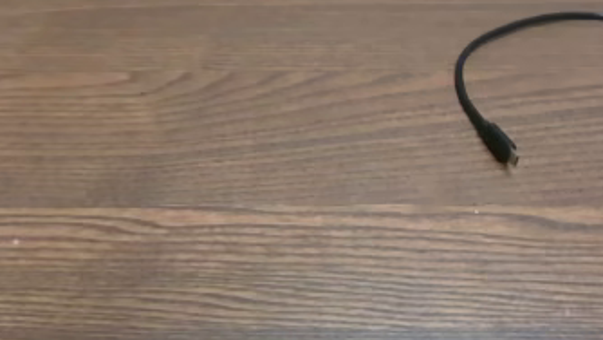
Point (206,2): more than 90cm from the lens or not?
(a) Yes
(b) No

b

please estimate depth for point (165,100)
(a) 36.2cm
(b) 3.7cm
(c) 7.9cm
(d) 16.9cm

a

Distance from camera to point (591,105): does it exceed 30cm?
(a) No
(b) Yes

b

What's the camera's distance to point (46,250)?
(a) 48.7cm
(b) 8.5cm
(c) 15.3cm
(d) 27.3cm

d

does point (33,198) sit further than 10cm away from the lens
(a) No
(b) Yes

b

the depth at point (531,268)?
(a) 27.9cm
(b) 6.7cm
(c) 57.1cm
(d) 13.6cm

a

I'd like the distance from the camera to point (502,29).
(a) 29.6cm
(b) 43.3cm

b

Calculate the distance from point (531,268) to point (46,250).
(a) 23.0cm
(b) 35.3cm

a

